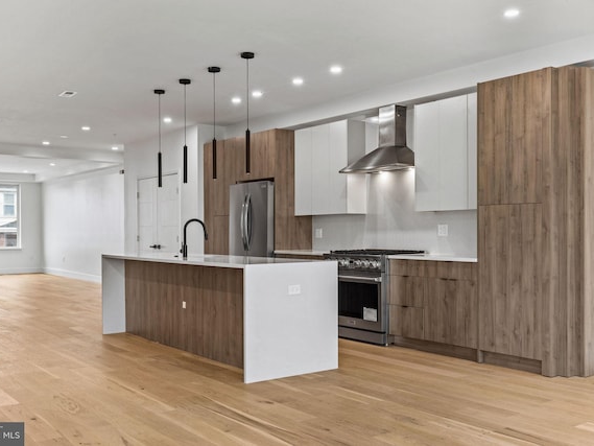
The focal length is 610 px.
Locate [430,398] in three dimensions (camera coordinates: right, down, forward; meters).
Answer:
(0.88, 1.15, 4.05)

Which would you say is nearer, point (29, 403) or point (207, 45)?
point (29, 403)

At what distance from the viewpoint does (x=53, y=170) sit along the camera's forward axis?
15.3 m

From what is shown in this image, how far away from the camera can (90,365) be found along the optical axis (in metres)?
5.07

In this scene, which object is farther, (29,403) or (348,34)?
(348,34)

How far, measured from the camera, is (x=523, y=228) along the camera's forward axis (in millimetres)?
4943

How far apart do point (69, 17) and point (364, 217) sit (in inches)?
156

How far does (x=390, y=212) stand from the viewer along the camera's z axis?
6856 mm

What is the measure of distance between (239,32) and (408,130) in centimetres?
254

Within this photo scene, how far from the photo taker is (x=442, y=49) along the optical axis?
5.17 m

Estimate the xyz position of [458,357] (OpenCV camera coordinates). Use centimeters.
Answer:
(143, 119, 544)

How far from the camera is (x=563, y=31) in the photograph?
471 centimetres

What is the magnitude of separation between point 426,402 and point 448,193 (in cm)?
245

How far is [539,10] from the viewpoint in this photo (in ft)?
14.0

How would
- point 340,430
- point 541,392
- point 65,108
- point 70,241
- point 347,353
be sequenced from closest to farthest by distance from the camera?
1. point 340,430
2. point 541,392
3. point 347,353
4. point 65,108
5. point 70,241

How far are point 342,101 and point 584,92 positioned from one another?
9.28 ft

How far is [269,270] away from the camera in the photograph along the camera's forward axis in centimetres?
458

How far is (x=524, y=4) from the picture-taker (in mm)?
4157

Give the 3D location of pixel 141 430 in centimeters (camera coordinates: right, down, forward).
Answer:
(-85, 114, 335)

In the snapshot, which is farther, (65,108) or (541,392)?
(65,108)

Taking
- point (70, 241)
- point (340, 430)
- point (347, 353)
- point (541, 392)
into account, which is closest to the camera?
point (340, 430)

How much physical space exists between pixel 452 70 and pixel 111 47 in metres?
3.09

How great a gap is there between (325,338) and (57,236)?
12657 millimetres
